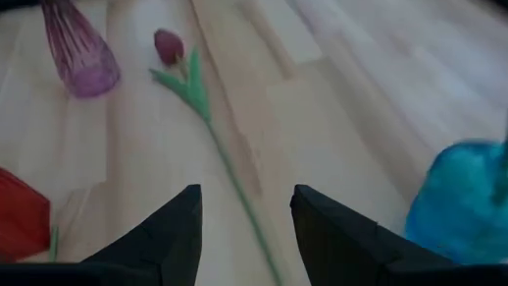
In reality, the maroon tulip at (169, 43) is 33 mm wide.
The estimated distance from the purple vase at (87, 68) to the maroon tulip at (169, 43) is 100 mm.
